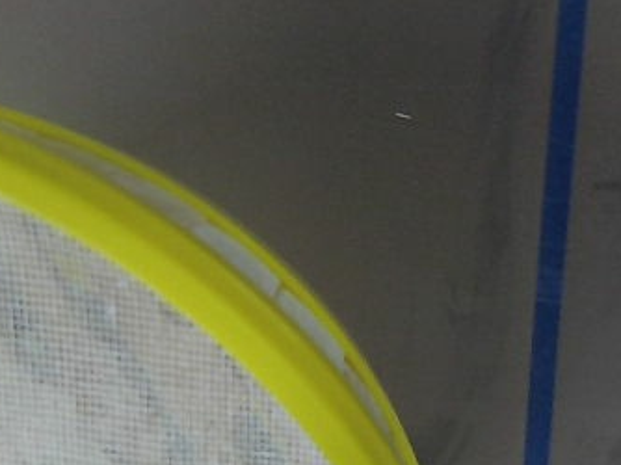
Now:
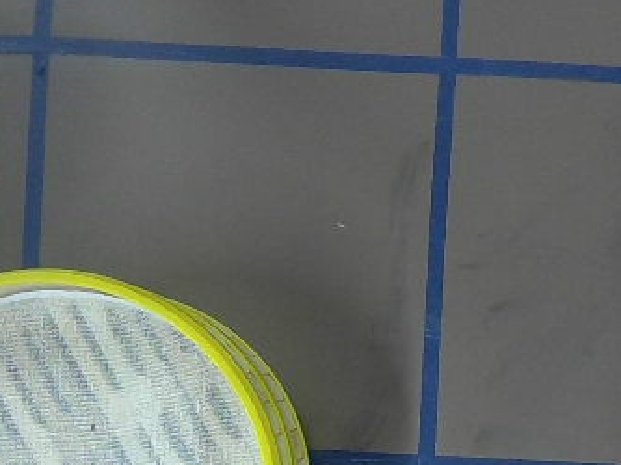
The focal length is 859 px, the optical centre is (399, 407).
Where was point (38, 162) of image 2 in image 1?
out of view
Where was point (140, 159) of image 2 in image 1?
[56, 0]
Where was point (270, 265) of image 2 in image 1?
[286, 186]
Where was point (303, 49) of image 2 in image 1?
out of view
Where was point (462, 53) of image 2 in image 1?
out of view
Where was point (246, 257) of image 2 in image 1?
[246, 174]
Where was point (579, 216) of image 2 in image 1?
out of view
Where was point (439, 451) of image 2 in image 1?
out of view
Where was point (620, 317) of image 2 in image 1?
out of view
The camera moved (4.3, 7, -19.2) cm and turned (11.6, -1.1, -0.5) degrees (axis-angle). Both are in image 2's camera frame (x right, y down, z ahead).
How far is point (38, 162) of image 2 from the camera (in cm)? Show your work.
Match in image 1: out of view, so can't triangulate
Depth ≈ 51.5 cm
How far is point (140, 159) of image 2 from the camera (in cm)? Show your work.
Match in image 1: (56, 0)
Lens distortion: small
With the camera's turn undone = (56, 0) rotated by (-11.6, 1.1, 0.5) degrees = (101, 196)
Disparity in x = 101 - 140 = -39 px
Pixels from centre = 101 - 399 = -298 px
Depth = (focal length · move right - pixels from centre · move ahead) / disparity = (859 · 4.3 - (-298) · (-19.2)) / (-39) = (3693.7 - 5721.6) / (-39) = -2027.9 / (-39) = 52.0 cm
